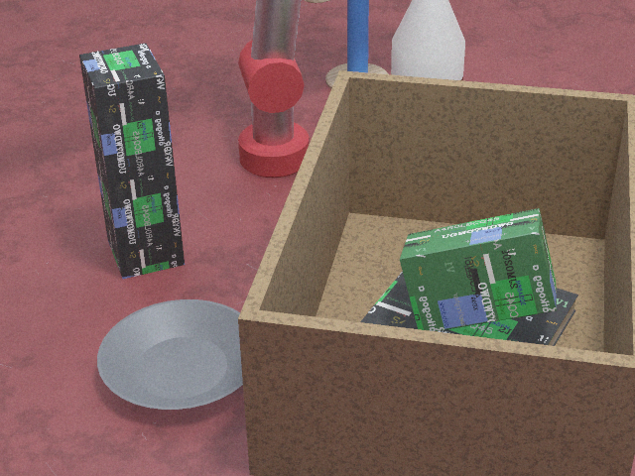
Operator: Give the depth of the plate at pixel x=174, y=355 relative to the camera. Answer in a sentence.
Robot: The distance from the camera to the plate at pixel x=174, y=355 is 106.3 centimetres.
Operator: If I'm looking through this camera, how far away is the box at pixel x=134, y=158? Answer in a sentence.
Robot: The estimated depth of the box at pixel x=134, y=158 from the camera is 108.8 centimetres.
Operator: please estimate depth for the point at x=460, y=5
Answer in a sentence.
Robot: The point at x=460, y=5 is at a depth of 168.4 centimetres.
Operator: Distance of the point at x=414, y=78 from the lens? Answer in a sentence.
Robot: The z-distance from the camera to the point at x=414, y=78 is 114.6 centimetres.
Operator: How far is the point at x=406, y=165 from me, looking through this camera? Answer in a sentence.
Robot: Seen from the camera, the point at x=406, y=165 lies at a depth of 119.7 centimetres.
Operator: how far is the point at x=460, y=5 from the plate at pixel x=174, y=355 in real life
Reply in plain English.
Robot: Straight-line distance, the plate at pixel x=174, y=355 to the point at x=460, y=5: 84.4 centimetres.
